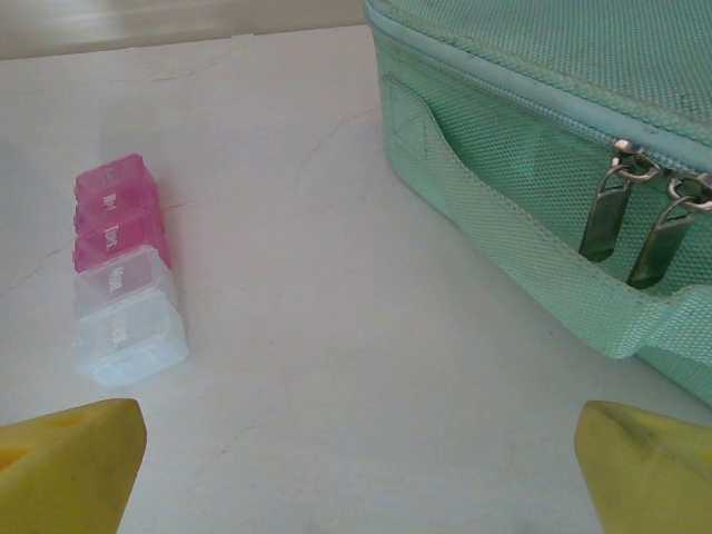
[request] Measure the surface at <261, 71> to the surface at <209, 407>, straight line.
[reply] Estimated: 275 mm.
[request] What's the distance from my viewpoint to the surface at <261, 71>?
[reply] The surface at <261, 71> sits about 348 mm away.
[request] How far is the surface at <374, 425> from me, looking through this camera?
[reply] It's 160 mm away.
[request] The surface at <402, 484> or the surface at <209, 407>, which one's closer?
[reply] The surface at <402, 484>, I think.
[request] what is the distance from camera to the surface at <377, 171> minus the distance to the surface at <187, 485>
[reply] Around 89 mm deeper.
[request] Camera-to-surface at <285, 102> range?
[reply] I'd estimate 311 mm.
[request] How far is the surface at <187, 485> to the surface at <402, 484>?
[reply] That's roughly 78 mm.
